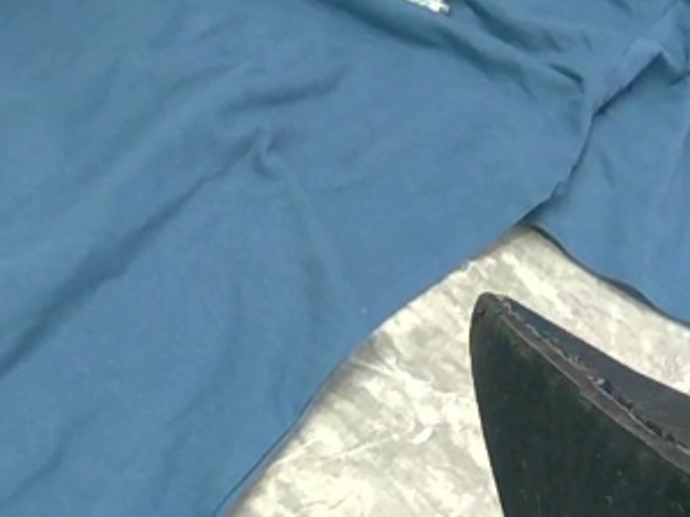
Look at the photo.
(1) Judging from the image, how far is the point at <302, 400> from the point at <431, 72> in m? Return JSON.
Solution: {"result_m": 0.183}
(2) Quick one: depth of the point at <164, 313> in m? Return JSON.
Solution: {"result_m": 0.364}
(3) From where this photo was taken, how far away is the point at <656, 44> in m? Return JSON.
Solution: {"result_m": 0.492}
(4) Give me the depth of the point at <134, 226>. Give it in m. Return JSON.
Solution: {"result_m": 0.370}
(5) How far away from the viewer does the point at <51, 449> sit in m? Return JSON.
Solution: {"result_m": 0.331}
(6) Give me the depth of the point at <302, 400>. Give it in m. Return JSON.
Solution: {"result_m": 0.366}
